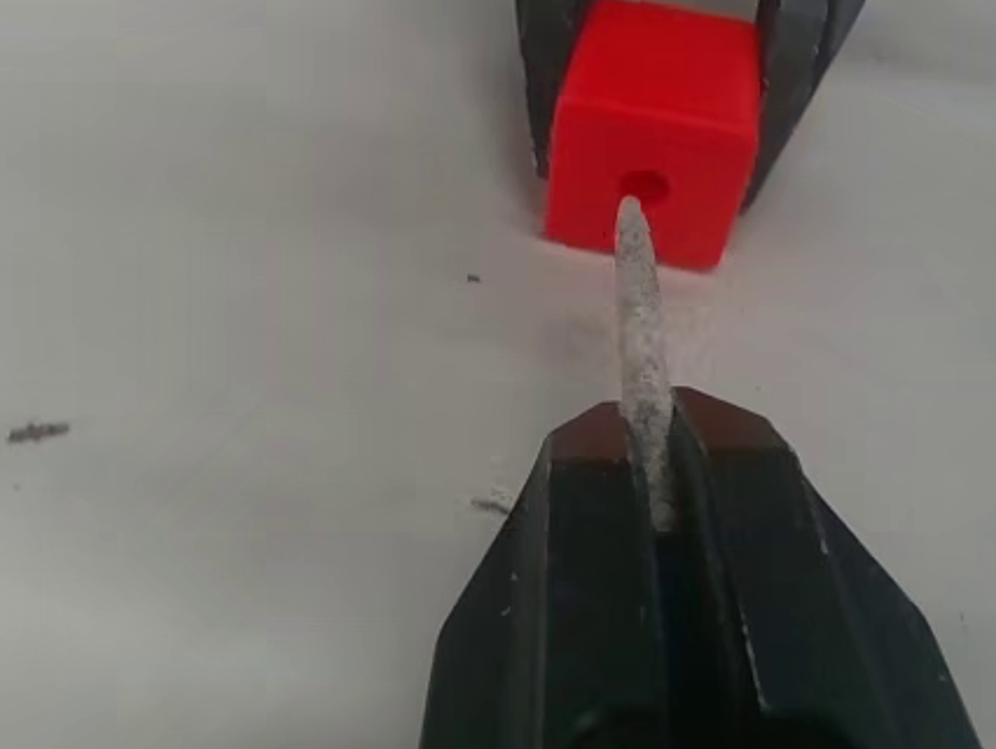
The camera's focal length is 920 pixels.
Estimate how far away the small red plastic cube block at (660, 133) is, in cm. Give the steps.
Physical size: about 3.1 cm
Edge pixels: (555, 113), (757, 152)
Apparent size = sqrt((757 - 555)^2 + (152 - 113)^2) = 206 px
Depth = focal length * physical size / apparent size = 920 * 3.1 / 206 = 13.8 cm
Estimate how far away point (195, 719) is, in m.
0.112
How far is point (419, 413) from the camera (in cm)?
13.9
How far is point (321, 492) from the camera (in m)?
0.130
